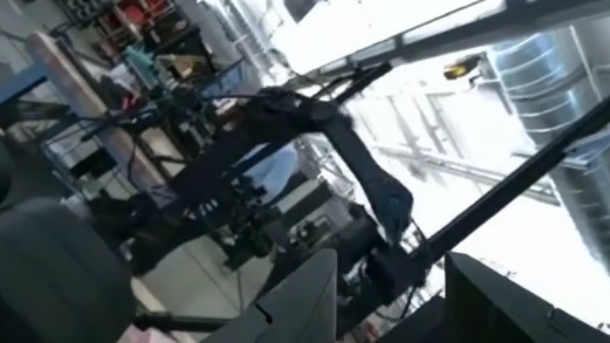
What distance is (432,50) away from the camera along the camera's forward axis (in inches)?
102.02

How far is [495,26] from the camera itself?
193.4 centimetres

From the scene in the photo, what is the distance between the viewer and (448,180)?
4.320 m

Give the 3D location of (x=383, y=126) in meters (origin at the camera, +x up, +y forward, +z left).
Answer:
(0.508, 5.075, -0.907)

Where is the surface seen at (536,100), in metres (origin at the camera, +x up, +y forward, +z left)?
(0.398, 2.373, -1.298)

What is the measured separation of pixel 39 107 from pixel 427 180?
3575mm

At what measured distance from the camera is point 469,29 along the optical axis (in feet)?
7.000

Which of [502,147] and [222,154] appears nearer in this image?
[222,154]

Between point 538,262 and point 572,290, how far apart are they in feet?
1.139

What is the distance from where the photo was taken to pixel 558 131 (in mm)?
2380

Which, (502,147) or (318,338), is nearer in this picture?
(318,338)

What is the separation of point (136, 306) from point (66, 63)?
168.9 centimetres

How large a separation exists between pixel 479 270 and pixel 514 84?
265.7 cm

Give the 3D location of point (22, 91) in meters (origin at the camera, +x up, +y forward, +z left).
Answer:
(0.297, 1.806, 1.050)

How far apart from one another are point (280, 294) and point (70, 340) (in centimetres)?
17.3

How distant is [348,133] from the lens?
2.398 ft

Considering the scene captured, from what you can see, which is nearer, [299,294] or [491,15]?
[299,294]

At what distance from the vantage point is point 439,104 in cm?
410.1

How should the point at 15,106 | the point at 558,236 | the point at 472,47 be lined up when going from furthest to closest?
the point at 558,236, the point at 472,47, the point at 15,106

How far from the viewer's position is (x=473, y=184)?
396.2 cm

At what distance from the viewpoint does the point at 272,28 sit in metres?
5.212

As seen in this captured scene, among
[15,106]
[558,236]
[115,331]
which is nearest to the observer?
[115,331]

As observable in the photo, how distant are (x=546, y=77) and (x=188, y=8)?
420.0cm
